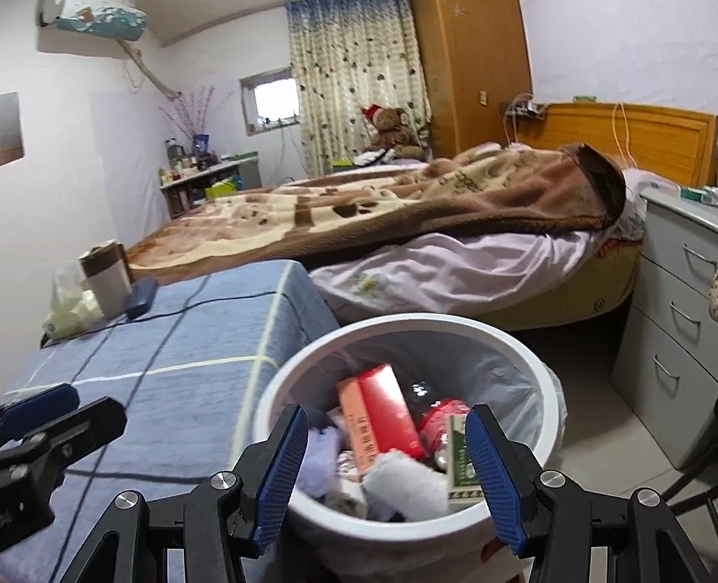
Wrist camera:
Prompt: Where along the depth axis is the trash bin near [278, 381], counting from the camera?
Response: 29.3 cm

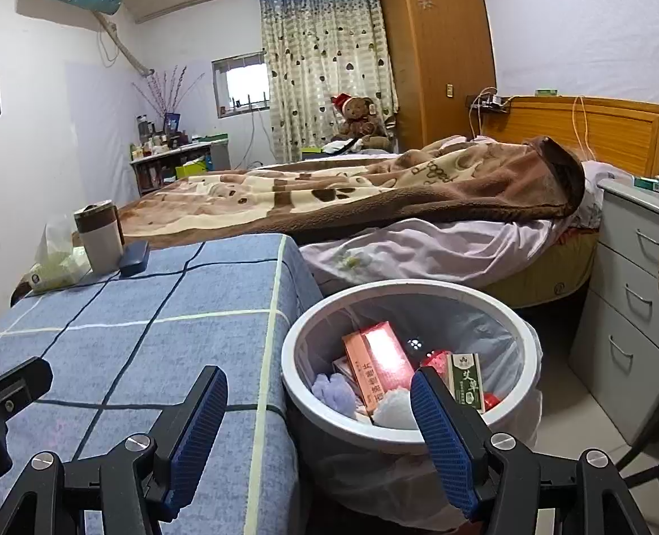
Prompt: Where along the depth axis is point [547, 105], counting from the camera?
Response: 126.8 cm

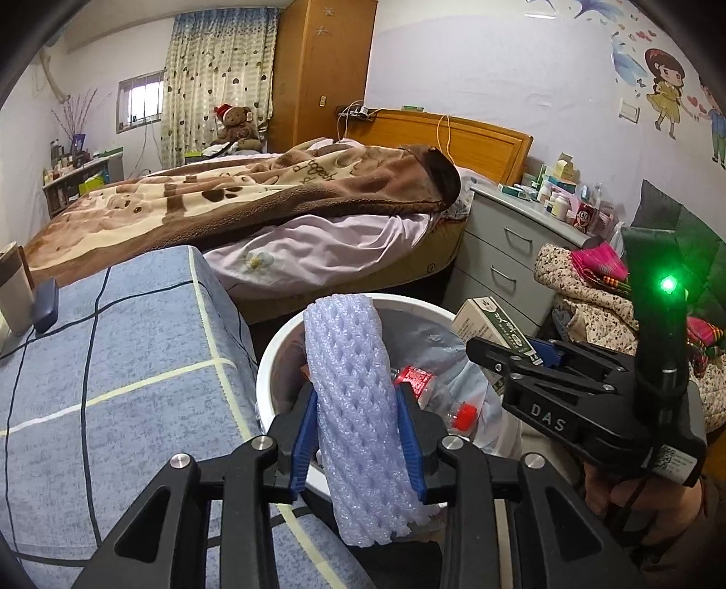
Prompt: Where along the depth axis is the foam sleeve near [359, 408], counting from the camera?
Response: 10.4 cm

